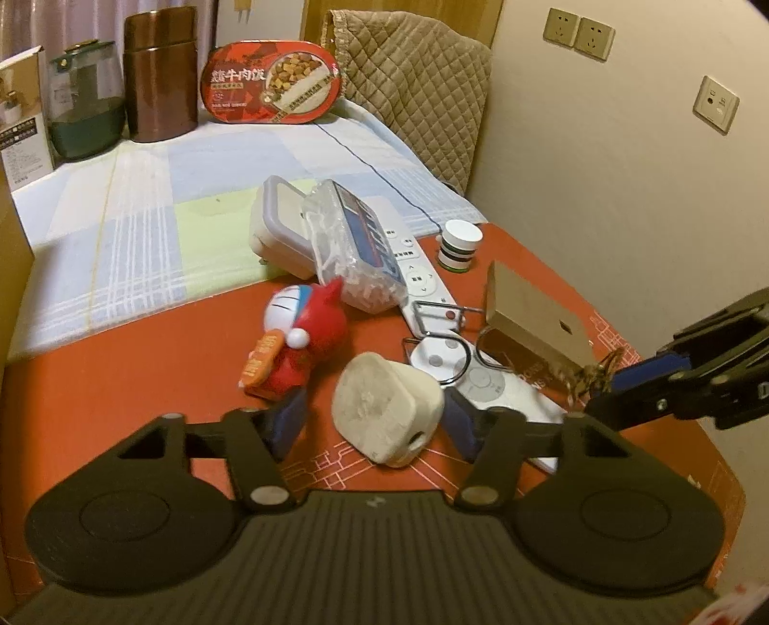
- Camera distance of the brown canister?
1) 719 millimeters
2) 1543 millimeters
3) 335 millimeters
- 3
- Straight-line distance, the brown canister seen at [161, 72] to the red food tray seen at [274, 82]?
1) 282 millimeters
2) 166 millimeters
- 2
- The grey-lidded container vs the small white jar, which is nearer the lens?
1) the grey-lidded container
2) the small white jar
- 1
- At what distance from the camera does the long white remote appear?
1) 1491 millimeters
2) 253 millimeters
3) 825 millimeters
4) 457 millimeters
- 2
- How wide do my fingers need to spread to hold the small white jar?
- 29 millimeters
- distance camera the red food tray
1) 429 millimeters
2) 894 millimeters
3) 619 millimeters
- 1
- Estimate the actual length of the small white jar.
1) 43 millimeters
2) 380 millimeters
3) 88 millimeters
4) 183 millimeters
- 1
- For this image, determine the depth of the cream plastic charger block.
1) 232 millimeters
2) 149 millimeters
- 2
